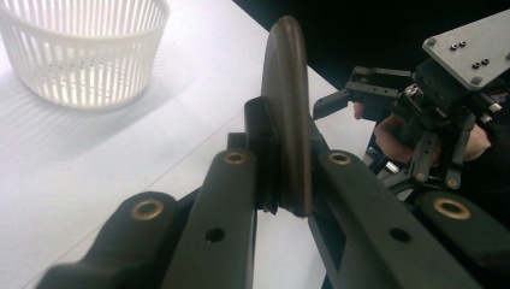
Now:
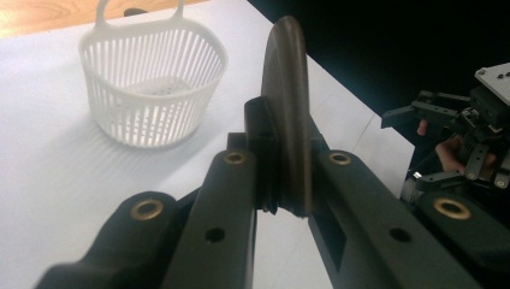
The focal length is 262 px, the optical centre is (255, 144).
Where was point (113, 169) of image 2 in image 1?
[40, 129]
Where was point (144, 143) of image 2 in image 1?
[81, 105]
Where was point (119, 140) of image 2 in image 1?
[50, 100]
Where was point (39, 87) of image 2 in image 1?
out of view
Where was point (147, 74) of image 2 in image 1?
[84, 32]
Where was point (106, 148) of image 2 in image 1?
[32, 107]
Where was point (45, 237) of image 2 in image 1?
out of view
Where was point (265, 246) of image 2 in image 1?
hidden
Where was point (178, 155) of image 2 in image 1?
[120, 119]
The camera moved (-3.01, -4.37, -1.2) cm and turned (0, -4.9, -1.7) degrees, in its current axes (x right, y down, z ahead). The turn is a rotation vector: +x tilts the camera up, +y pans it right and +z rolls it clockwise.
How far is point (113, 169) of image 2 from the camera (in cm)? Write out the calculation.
Same point in image 1: (40, 129)
Lens distortion: small
Corrected for the turn = (40, 129) rotated by (0, 4.9, 1.7) degrees = (76, 124)
Parallax in y = 124 - 169 = -45 px
Pixels from centre = 124 - 144 = -20 px
Depth = (focal length * move down - pixels from centre * move ahead) / parallax = (262 * (-4.37) - (-20) * (-1.2)) / (-45) = (-1144.94 - 24) / (-45) = -1168.94 / (-45) = 26.0 cm
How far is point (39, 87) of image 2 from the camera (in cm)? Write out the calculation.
Same point in image 1: out of view, so can't triangulate
Estimated depth: about 27.2 cm
